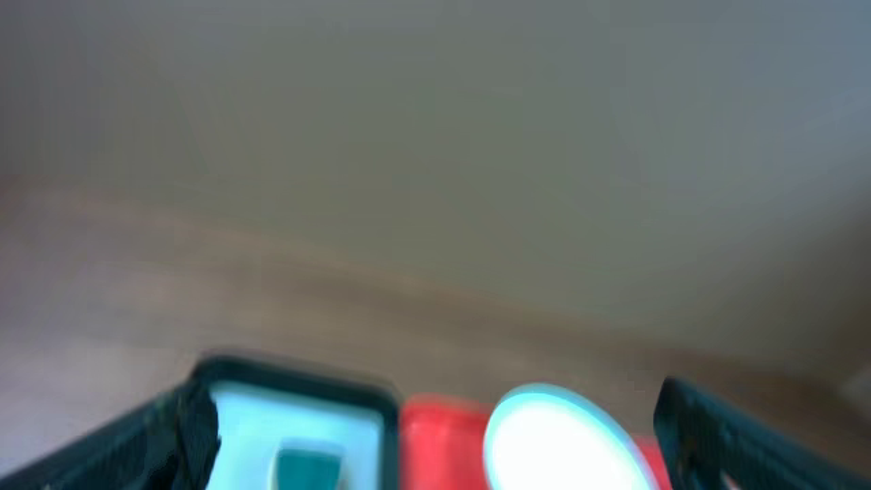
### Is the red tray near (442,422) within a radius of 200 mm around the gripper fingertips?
no

